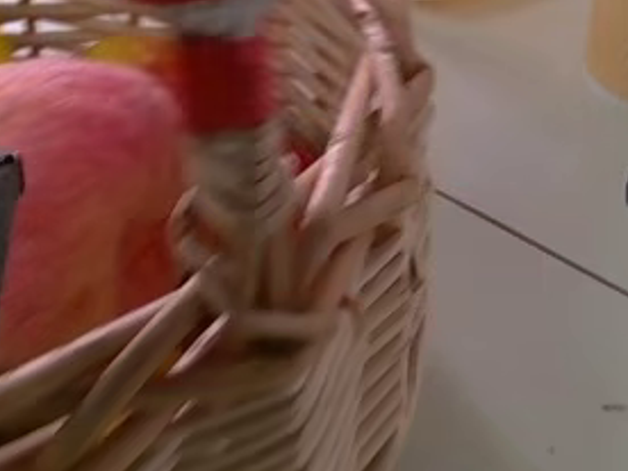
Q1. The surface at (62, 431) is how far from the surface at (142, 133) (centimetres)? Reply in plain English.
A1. About 8.5 centimetres, straight-line.

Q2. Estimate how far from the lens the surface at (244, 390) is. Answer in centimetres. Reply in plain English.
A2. That's 11.6 centimetres.

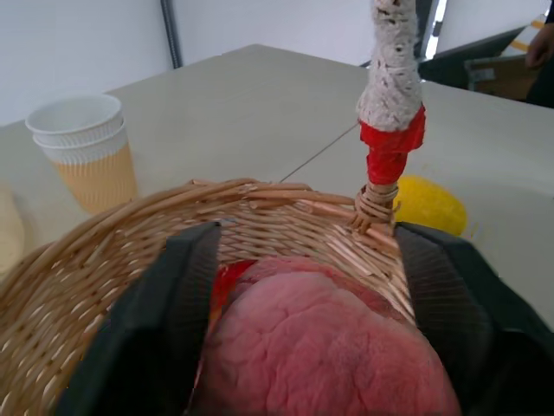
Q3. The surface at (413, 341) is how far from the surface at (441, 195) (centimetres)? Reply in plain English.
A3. About 23.8 centimetres, straight-line.

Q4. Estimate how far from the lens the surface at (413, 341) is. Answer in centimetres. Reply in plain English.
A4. That's 7.1 centimetres.

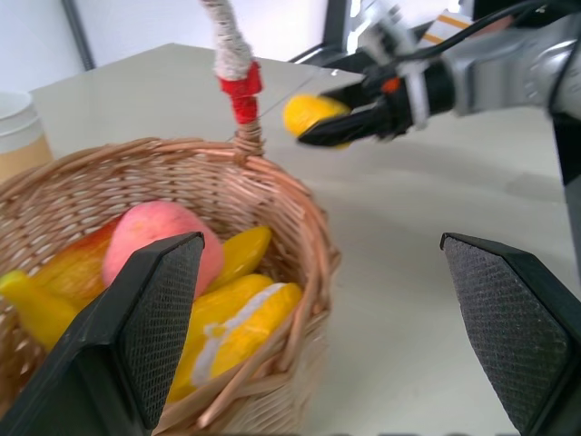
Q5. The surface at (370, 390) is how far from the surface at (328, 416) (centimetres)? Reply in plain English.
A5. About 3.1 centimetres, straight-line.

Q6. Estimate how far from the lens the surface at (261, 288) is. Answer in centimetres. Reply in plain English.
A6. That's 20.3 centimetres.

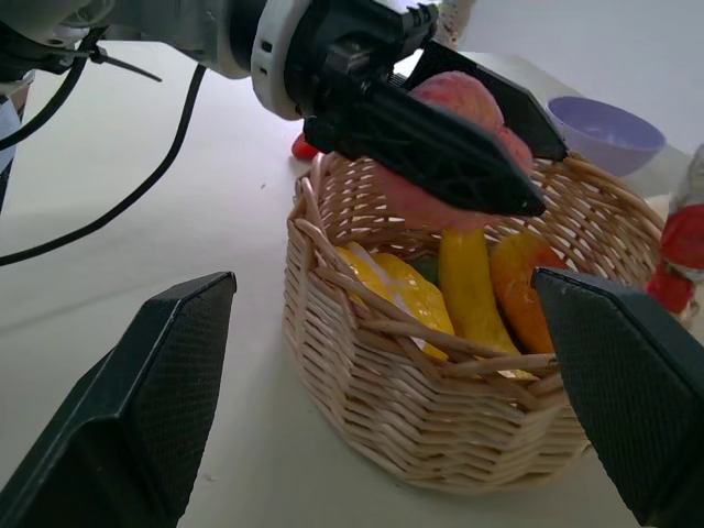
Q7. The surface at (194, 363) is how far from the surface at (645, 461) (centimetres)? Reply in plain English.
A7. About 7.3 centimetres, straight-line.

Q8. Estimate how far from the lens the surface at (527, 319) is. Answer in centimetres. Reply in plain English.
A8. That's 24.8 centimetres.

